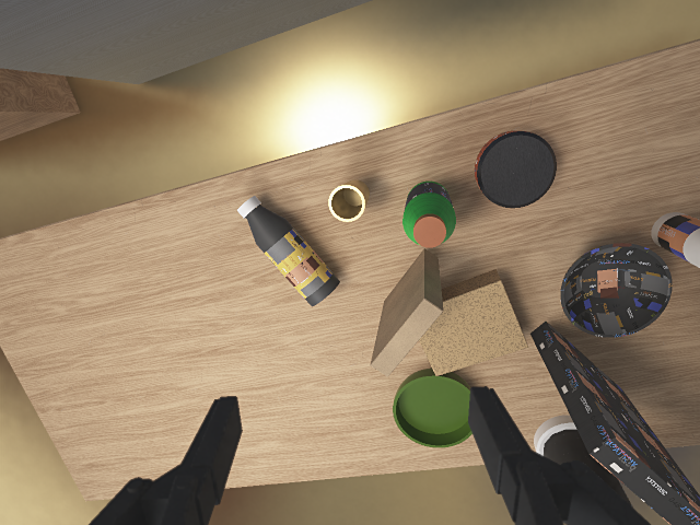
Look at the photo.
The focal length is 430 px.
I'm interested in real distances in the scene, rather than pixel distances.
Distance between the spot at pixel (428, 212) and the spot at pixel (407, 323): 11cm
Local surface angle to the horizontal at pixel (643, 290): 51°
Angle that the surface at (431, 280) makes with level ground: 90°
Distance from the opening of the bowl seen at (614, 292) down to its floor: 4cm
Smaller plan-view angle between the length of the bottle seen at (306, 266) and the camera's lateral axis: 49°
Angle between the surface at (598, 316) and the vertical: 39°
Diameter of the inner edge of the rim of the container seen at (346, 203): 4cm
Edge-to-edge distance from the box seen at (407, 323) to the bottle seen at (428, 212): 3cm
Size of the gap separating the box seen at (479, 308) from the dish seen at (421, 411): 1cm
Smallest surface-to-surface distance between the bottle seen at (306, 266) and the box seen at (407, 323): 7cm
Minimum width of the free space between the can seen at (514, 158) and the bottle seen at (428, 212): 3cm
